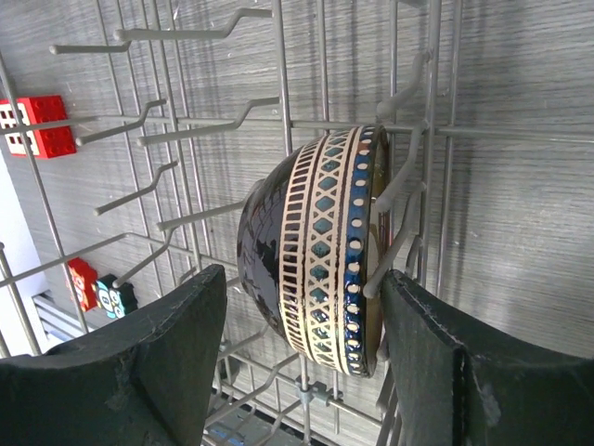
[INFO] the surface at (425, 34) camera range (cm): 20.6
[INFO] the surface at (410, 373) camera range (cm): 10.5
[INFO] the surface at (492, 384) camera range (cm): 5.8
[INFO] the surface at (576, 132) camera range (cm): 18.0
